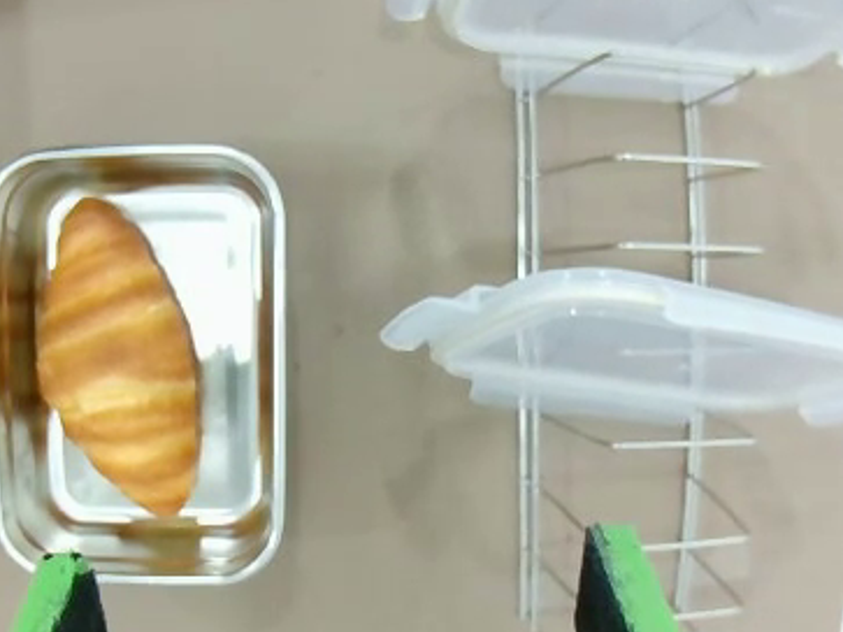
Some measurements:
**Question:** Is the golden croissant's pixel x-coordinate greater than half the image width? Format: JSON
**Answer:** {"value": "no"}

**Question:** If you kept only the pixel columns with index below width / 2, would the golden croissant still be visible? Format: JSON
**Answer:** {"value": "yes"}

